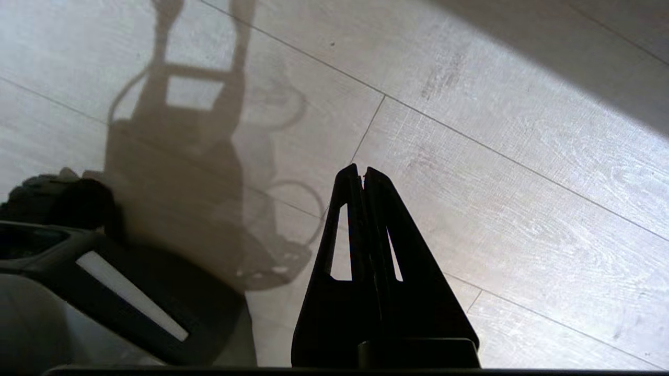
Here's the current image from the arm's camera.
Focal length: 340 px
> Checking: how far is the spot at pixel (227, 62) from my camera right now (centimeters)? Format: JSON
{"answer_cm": 43.4}
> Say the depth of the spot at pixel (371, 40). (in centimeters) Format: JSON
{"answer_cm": 43.0}
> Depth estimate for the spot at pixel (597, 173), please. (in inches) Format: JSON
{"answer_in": 19.3}
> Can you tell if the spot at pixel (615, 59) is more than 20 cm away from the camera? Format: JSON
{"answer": true}
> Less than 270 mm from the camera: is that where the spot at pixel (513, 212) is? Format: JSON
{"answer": false}
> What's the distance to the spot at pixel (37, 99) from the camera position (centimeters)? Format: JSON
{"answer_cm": 44.0}
